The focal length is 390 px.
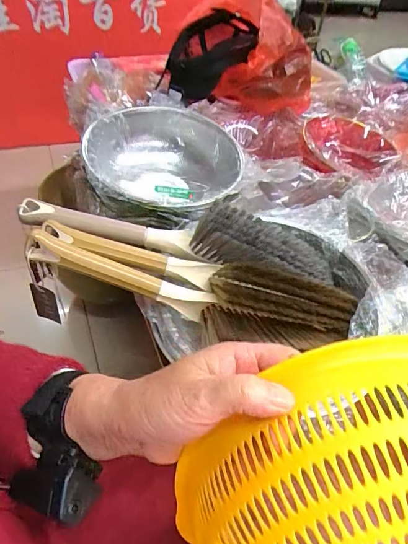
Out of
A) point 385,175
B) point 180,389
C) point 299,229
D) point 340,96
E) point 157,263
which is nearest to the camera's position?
point 180,389

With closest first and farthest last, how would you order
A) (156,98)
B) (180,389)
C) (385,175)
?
1. (180,389)
2. (156,98)
3. (385,175)

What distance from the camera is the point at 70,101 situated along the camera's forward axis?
79.2 centimetres

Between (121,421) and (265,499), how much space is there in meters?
0.095

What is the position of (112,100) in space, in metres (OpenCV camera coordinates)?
(-0.213, -0.399, 0.908)

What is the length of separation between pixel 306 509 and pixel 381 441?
0.048 metres

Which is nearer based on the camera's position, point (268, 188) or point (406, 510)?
point (406, 510)

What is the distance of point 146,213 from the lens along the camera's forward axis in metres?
0.551

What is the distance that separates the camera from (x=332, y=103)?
1.136 meters

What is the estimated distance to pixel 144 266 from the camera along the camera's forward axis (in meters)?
0.476

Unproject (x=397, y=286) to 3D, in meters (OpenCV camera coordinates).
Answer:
(0.231, 0.017, 0.464)

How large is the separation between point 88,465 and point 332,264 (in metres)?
0.423

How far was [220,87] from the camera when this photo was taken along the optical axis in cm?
91.6

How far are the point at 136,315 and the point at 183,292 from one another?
69.9 cm

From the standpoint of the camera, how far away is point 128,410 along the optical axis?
0.239 meters

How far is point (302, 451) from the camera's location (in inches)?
7.73

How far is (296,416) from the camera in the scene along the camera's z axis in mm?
211

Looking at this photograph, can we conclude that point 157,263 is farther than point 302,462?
Yes

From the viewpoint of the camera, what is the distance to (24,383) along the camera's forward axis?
29.0 centimetres

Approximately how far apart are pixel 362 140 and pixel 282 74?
9.87 inches

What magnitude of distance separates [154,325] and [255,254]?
0.492 feet

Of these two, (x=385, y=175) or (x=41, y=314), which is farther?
(x=385, y=175)

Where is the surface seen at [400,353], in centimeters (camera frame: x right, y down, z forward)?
(10.9, 4.5, 21.6)
